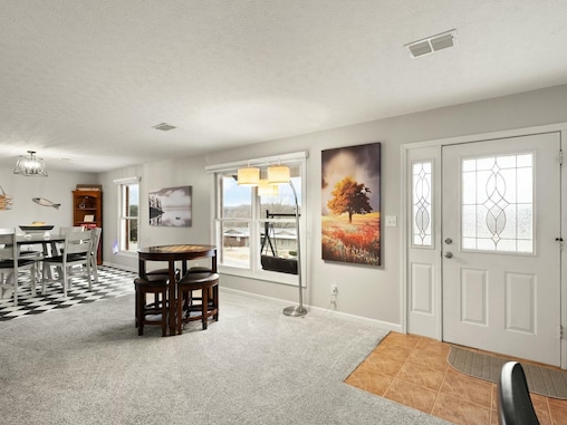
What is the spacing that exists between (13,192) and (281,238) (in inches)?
241

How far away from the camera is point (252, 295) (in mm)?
4578

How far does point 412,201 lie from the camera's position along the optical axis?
10.5ft

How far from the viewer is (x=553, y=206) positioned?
2.50 meters

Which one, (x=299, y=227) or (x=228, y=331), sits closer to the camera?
(x=228, y=331)

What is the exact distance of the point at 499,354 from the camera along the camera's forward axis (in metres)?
2.70

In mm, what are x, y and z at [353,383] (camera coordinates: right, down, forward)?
(525, 1277, 2276)

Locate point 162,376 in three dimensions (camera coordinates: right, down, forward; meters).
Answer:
(-0.92, 1.25, 2.36)

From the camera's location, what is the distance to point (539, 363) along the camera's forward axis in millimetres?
2524

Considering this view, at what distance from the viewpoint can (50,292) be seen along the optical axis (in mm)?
4937

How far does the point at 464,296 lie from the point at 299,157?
2.42 meters

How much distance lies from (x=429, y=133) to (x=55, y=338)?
4.26 meters

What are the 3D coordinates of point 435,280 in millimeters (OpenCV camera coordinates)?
(1534, 685, 3051)

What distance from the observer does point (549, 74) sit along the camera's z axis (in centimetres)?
230

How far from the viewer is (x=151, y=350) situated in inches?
111

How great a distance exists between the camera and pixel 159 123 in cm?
365

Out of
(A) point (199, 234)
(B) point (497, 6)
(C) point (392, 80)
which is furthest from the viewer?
(A) point (199, 234)

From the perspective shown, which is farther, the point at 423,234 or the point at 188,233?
the point at 188,233

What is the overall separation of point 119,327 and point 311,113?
3105 millimetres

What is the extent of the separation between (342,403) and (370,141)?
260 centimetres

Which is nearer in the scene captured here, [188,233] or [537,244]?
[537,244]

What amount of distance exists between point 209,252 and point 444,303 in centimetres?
251

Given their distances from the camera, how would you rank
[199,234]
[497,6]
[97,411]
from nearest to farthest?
[497,6] → [97,411] → [199,234]
